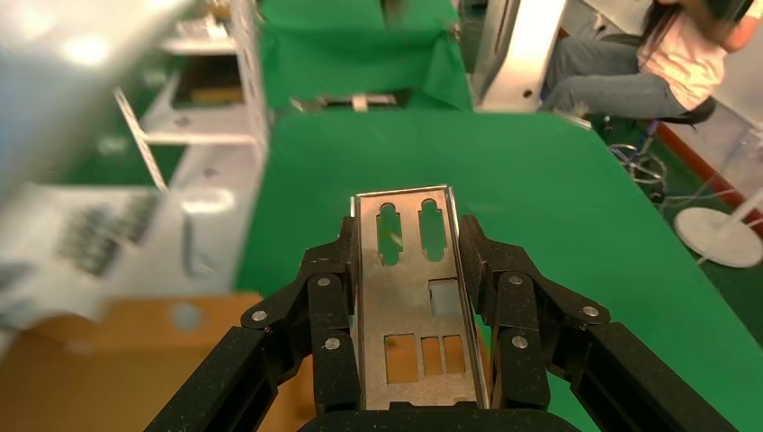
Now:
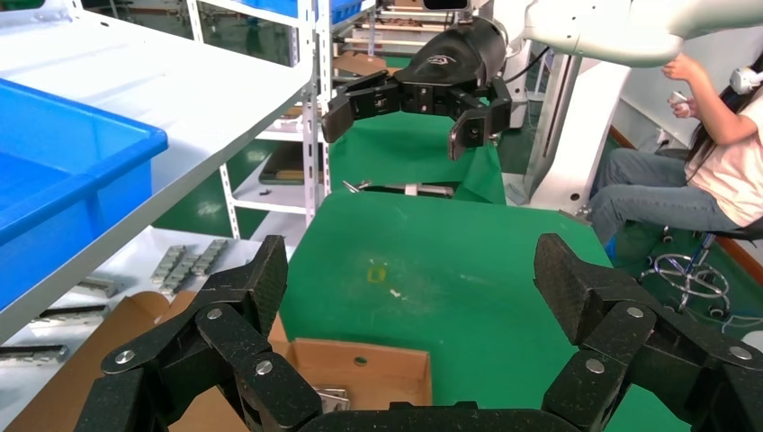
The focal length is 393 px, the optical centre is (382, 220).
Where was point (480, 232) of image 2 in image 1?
[486, 146]
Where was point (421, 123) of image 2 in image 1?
[371, 17]
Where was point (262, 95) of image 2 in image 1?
out of view
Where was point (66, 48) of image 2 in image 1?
out of view
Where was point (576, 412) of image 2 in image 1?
on the gripper
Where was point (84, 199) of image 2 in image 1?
out of view
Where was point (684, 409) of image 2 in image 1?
on the gripper
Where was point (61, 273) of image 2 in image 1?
out of view
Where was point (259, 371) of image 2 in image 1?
on the gripper
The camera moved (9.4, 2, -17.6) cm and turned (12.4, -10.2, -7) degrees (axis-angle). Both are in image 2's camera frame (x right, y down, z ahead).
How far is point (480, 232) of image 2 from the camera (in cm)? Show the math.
In image 1: (486, 146)
Lens distortion: small
Corrected for the turn = (486, 146) rotated by (-12.4, 10.2, 7) degrees = (567, 248)
Disparity in x = 567 - 480 = 87 px
Pixels from centre = 567 - 382 = 185 px
Depth = (focal length * move right - pixels from centre * move ahead) / disparity = (393 * 9.4 - 185 * (-17.6)) / 87 = (3694.2 - (-3256)) / 87 = 6950.2 / 87 = 79.9 cm
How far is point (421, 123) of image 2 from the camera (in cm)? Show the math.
In image 1: (371, 17)
Lens distortion: small
Corrected for the turn = (371, 17) rotated by (-12.4, 10.2, 7) degrees = (458, 117)
Disparity in x = 458 - 421 = 37 px
Pixels from centre = 458 - 382 = 76 px
Depth = (focal length * move right - pixels from centre * move ahead) / disparity = (393 * 9.4 - 76 * (-17.6)) / 37 = (3694.2 - (-1337.6)) / 37 = 5031.8 / 37 = 136.0 cm
